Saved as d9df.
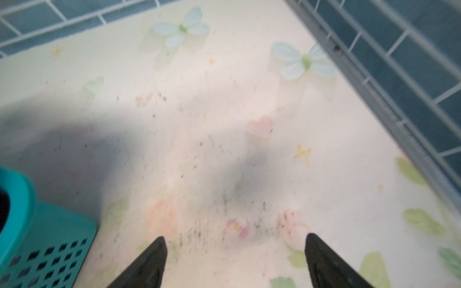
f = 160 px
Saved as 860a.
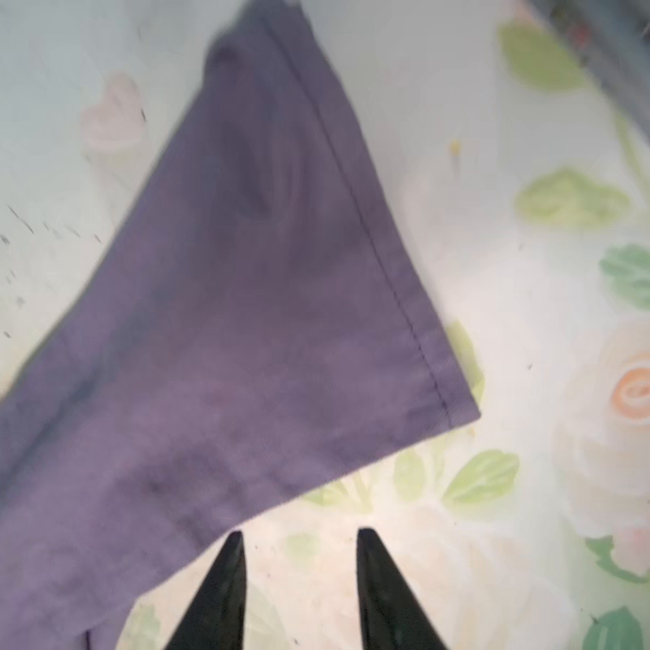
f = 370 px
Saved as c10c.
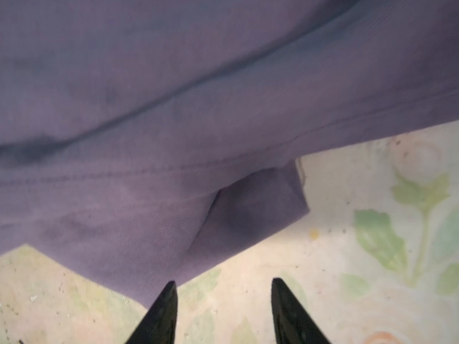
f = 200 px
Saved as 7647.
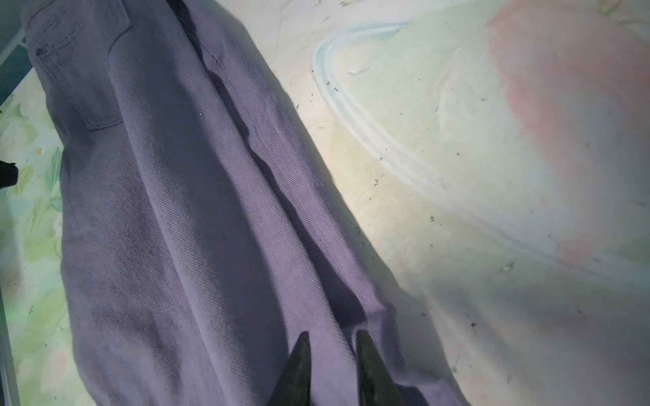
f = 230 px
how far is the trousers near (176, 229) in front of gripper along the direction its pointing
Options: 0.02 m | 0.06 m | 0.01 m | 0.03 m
0.06 m
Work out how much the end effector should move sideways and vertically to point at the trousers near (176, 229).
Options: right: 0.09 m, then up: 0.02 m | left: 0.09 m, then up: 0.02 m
left: 0.09 m, then up: 0.02 m
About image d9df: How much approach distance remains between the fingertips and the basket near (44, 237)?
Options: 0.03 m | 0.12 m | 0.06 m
0.03 m
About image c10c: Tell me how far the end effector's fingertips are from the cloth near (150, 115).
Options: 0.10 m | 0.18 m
0.10 m
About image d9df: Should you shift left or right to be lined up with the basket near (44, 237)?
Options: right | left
left
